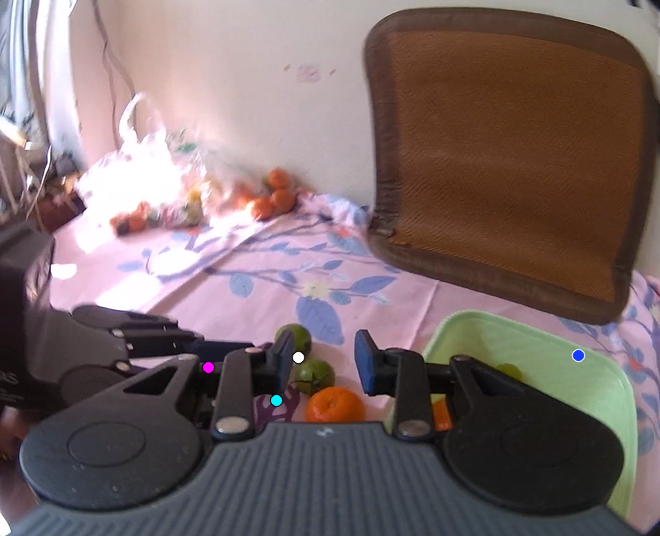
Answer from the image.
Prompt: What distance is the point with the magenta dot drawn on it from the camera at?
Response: roughly 3.4 in

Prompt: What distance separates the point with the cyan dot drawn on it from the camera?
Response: roughly 7.9 in

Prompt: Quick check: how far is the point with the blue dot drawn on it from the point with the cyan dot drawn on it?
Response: roughly 8.7 in

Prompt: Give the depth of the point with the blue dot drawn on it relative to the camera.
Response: roughly 6.2 in

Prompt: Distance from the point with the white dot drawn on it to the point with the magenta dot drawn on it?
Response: roughly 5.6 in

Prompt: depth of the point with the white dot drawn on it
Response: roughly 8.8 in

